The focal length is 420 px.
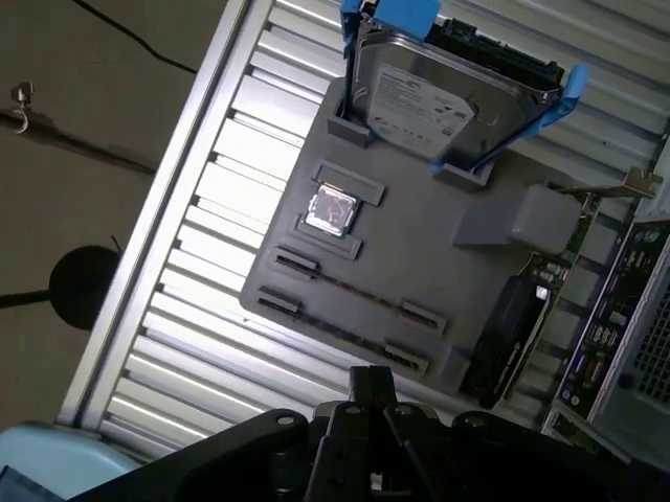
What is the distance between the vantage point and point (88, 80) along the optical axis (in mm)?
1152

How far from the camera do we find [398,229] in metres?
0.337

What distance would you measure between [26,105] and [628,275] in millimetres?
589

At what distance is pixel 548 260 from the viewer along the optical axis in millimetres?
274

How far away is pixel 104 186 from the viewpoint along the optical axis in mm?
1150

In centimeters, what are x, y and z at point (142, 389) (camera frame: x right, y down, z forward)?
(-16.5, 11.5, 35.1)

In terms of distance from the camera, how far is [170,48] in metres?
1.139

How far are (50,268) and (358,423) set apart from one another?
4.372 ft

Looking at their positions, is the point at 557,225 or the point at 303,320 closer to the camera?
the point at 557,225

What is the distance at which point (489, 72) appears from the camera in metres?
0.190

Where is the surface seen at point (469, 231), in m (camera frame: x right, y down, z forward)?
(0.099, -0.018, 0.304)

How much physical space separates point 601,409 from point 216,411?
29.5 centimetres

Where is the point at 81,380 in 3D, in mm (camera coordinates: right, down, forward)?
(-216, 106, 347)

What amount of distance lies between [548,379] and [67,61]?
139.9cm

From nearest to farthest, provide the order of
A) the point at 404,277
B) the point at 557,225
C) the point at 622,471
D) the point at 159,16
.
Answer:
1. the point at 622,471
2. the point at 557,225
3. the point at 404,277
4. the point at 159,16

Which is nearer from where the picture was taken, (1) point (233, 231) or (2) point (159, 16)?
(1) point (233, 231)

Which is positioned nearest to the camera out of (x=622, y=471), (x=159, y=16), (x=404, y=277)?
(x=622, y=471)

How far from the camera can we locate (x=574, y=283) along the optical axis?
344mm

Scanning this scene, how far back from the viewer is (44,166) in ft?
3.783

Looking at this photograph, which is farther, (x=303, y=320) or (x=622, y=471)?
(x=303, y=320)

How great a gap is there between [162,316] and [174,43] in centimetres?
106.1

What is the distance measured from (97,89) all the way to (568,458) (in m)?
1.380

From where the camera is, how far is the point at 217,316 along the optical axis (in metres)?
0.349
